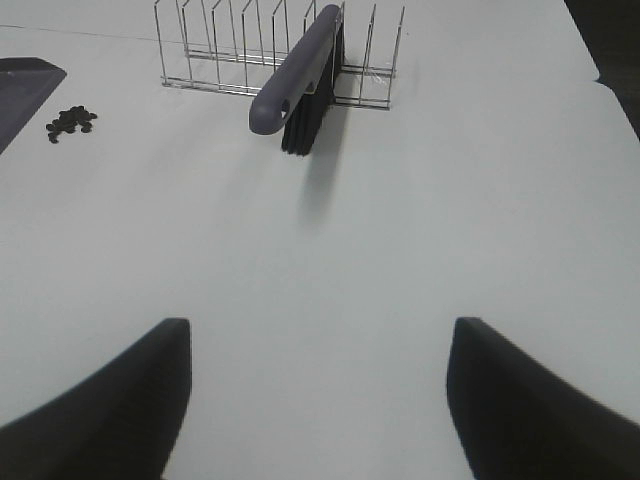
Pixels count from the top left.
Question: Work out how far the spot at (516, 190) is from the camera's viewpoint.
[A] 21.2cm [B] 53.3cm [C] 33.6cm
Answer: [B] 53.3cm

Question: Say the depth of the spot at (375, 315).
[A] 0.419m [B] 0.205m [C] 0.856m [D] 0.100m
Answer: [A] 0.419m

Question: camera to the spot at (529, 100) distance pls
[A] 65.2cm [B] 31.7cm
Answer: [A] 65.2cm

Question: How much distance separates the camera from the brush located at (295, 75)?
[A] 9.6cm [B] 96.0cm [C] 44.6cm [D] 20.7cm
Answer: [C] 44.6cm

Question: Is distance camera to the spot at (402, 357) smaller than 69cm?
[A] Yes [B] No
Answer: [A] Yes

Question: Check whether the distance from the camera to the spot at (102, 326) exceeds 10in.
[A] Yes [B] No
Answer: [A] Yes

